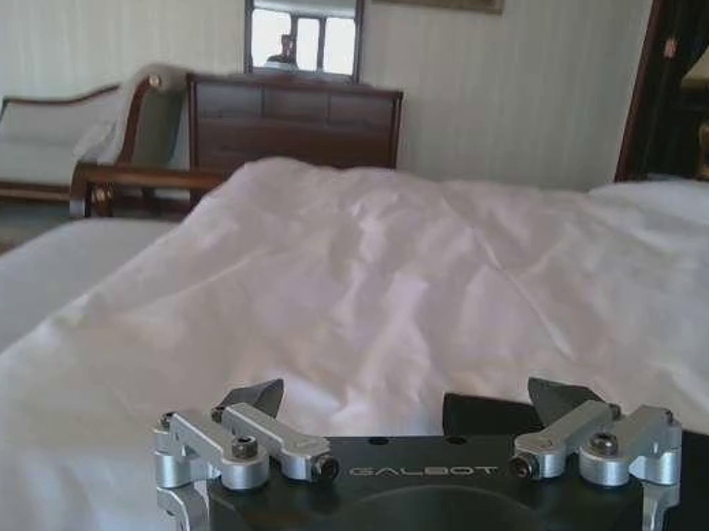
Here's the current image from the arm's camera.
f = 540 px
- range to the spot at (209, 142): 3.0 m
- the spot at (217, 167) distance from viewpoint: 3.0 m
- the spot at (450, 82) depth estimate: 3.4 m
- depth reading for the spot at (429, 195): 1.2 m
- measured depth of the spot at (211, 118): 3.0 m
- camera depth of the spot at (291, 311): 0.6 m
